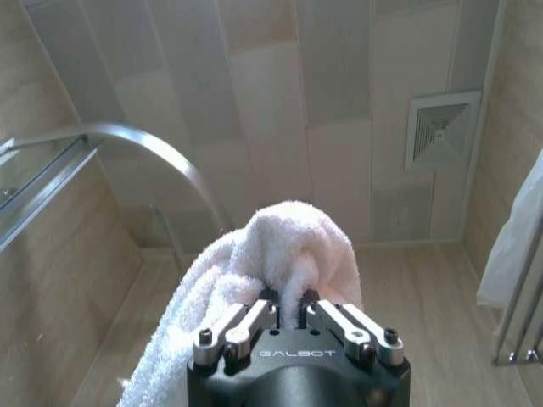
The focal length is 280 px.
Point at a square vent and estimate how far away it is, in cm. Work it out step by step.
Position in the image: (442, 123)
Endpoints: (407, 128), (473, 133)
Size in pixels = sqrt((473 - 407)^2 + (133 - 128)^2) = 66 px
Actual size ≈ 28.2 cm
Distance = focal length * actual size / size in pixels = 280 * 28.2 / 66 = 119.6 cm
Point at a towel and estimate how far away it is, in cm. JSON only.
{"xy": [291, 250], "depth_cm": 21.0}
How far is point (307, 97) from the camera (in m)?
1.232
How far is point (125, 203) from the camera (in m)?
1.607
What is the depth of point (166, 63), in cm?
123.8
